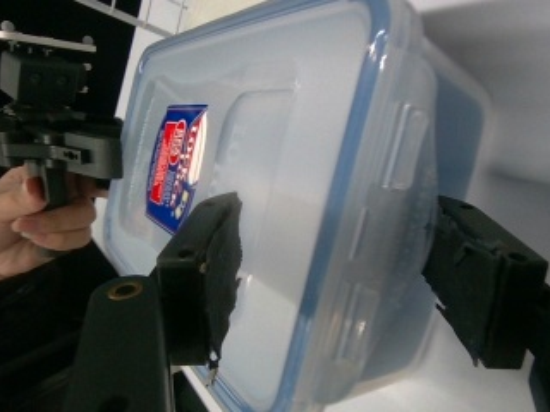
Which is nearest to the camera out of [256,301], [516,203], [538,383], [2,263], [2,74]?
[538,383]

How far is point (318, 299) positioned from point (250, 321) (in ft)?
0.056

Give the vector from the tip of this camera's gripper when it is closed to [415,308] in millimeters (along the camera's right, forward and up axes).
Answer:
(30, 5, -26)

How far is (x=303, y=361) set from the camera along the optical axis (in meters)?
0.088

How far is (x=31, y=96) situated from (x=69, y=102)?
2.7 cm

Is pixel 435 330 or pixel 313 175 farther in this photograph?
pixel 435 330

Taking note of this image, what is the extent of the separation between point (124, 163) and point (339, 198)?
0.164 metres

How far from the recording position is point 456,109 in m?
0.120

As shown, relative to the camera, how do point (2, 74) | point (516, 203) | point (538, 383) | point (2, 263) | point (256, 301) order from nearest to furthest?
1. point (538, 383)
2. point (256, 301)
3. point (516, 203)
4. point (2, 74)
5. point (2, 263)

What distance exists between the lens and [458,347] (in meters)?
0.122

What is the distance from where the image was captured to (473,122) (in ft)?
0.406

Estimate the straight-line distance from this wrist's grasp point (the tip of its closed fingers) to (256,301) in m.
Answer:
0.036

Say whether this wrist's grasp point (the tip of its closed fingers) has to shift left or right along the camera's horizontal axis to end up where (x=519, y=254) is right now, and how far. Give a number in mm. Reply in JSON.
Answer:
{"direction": "right", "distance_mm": 31}

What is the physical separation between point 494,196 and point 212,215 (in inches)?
3.70

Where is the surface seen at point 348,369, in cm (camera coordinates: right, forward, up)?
(1.8, 9.2, -4.1)

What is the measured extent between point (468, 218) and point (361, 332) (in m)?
0.037

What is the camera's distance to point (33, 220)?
11.08 inches

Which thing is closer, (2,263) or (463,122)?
(463,122)

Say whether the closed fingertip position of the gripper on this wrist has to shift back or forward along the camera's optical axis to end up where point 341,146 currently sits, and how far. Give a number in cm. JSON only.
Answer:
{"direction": "back", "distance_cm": 2.8}

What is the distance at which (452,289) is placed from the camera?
0.083 meters

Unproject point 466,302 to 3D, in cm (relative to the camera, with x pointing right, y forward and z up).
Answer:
(4.1, 7.7, -2.1)

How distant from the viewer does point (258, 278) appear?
0.277 feet

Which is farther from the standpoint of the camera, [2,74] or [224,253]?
[2,74]

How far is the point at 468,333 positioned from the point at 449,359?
0.057m

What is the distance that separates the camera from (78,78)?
288mm

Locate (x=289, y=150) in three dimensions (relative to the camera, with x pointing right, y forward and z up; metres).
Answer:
(0.003, 0.080, 0.012)

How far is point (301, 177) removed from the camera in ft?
0.250
